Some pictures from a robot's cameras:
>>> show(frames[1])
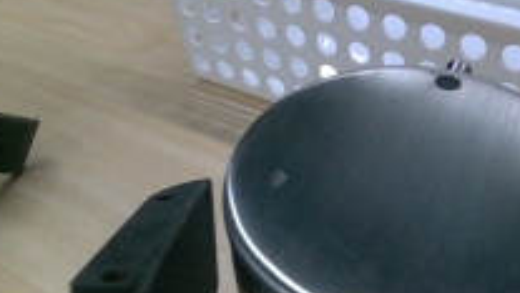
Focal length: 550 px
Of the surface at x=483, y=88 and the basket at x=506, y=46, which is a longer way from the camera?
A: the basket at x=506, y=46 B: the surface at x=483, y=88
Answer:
A: the basket at x=506, y=46
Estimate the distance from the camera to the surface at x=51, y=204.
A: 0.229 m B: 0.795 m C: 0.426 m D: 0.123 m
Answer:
A: 0.229 m
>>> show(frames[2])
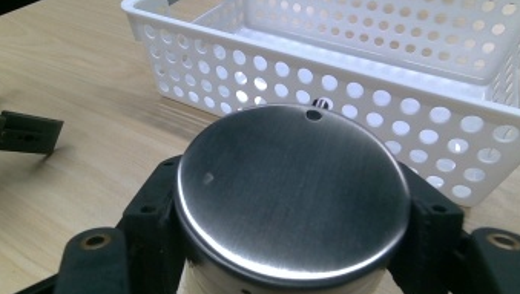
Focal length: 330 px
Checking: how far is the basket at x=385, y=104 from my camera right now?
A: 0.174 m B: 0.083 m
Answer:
A: 0.174 m
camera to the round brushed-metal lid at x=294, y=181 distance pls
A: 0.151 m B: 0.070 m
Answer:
B: 0.070 m
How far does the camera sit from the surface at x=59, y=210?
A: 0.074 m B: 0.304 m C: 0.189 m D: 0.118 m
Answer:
C: 0.189 m
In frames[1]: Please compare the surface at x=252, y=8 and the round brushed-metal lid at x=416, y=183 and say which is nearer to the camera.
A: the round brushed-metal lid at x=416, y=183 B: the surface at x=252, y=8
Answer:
A: the round brushed-metal lid at x=416, y=183
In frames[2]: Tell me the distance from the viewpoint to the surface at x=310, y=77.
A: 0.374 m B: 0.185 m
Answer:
B: 0.185 m
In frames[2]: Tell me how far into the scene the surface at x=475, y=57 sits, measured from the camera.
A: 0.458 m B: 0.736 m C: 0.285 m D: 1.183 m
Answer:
C: 0.285 m
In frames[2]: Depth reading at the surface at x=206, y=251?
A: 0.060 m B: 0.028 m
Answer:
A: 0.060 m
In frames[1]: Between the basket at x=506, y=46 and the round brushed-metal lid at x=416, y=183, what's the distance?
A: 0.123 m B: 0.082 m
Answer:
A: 0.123 m
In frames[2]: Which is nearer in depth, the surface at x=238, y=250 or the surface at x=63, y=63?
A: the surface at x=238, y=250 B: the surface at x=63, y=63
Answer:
A: the surface at x=238, y=250
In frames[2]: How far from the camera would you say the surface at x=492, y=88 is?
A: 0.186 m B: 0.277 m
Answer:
B: 0.277 m
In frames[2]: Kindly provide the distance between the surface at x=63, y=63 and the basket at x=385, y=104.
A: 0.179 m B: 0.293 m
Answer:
B: 0.293 m
